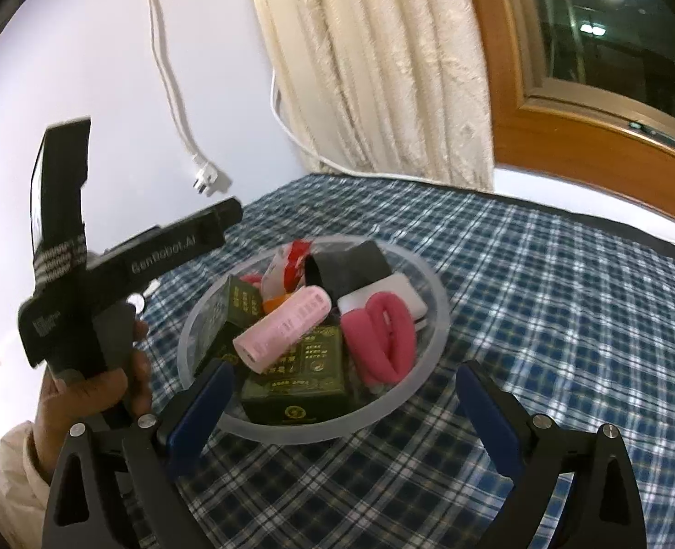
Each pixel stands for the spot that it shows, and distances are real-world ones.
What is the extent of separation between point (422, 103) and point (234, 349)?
1.504ft

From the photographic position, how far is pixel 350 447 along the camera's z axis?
15.3cm

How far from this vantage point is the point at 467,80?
0.322m

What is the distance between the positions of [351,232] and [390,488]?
1.027ft

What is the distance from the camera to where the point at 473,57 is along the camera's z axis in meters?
0.293

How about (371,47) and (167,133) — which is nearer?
(371,47)

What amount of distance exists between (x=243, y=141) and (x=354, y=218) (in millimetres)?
322

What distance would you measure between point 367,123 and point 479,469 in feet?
1.780

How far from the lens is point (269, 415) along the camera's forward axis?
154mm

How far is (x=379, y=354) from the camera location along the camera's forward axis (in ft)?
0.542

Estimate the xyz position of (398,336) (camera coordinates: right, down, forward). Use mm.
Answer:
(39, 39, 173)

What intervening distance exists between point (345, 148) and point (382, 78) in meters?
0.186

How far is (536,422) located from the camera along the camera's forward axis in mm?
61

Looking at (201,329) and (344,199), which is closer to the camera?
(201,329)

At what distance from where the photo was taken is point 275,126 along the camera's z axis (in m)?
0.571

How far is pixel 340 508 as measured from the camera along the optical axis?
120mm

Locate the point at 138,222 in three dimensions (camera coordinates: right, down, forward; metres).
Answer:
(-0.369, -0.098, 0.423)

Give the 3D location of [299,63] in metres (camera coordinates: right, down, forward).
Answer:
(-0.076, -0.411, 0.434)

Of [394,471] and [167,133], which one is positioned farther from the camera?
[167,133]

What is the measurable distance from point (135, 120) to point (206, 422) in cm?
53.0

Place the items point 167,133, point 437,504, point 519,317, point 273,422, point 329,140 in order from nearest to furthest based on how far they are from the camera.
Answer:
point 437,504, point 273,422, point 519,317, point 167,133, point 329,140

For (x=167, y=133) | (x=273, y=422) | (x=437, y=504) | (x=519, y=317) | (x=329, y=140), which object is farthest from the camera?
(x=329, y=140)

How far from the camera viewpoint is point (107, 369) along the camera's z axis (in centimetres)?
11.4
